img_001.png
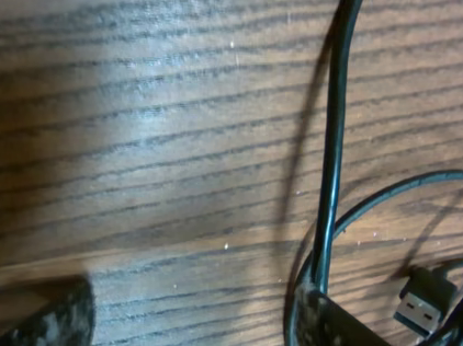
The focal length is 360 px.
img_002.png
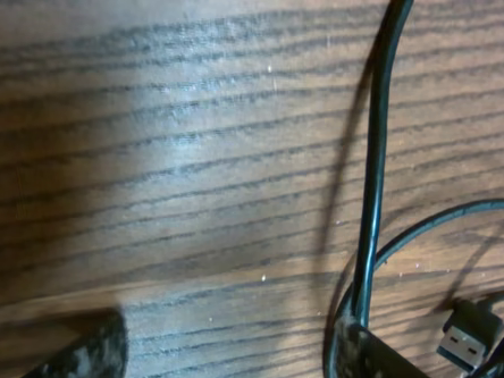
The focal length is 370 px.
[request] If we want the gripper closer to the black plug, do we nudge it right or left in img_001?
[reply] right
